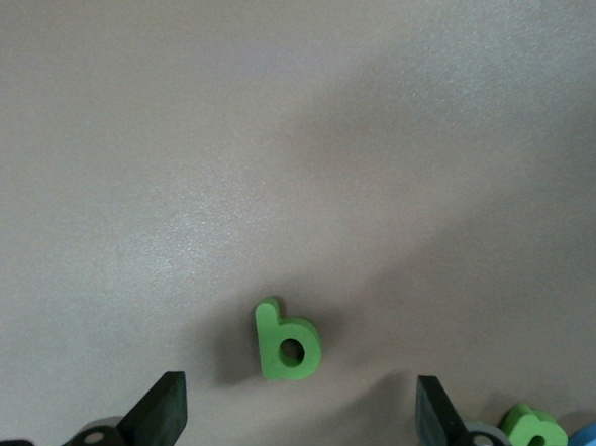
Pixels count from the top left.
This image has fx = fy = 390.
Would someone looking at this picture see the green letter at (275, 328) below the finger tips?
no

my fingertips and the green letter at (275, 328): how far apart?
1.3 in

